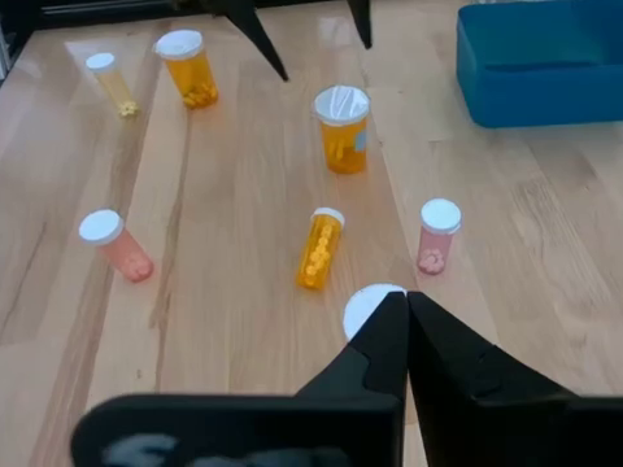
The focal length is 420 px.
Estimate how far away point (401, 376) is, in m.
0.063
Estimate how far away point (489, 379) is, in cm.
6.2
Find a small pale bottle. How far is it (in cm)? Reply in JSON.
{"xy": [103, 231], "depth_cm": 28.0}
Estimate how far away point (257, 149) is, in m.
0.410
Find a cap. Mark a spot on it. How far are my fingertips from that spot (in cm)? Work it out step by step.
Where the fingertips would meet: at (402, 307), depth: about 10.9 cm
Cap: at (342, 101), depth: about 34.6 cm
Ahead = object depth - fingertip depth = 34.6 - 10.9 = 23.7 cm
Right of the fingertips: about -2.7 cm
Down from the fingertips: about -12.9 cm
Total distance = sqrt(ahead^2 + right^2 + down^2) = sqrt(23.7^2 + (-2.7)^2 + (-12.9)^2) = 27.1 cm
